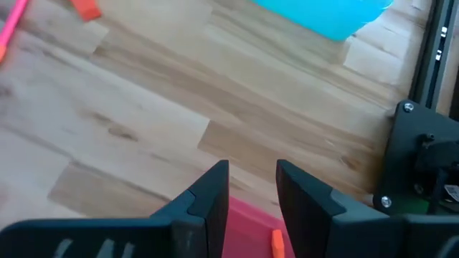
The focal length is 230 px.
Input: Going sideways from the right border of the picture to the long pink pencil at (7, 32), would the path cross the orange-red eraser at (88, 10)'s horizontal position?
Output: Yes.
Input: If the long pink pencil at (7, 32)'s image x-coordinate (increasing rightward) were mistakenly reported using the orange-red eraser at (88, 10)'s, would the value be too small or too large?
Output: Too large.
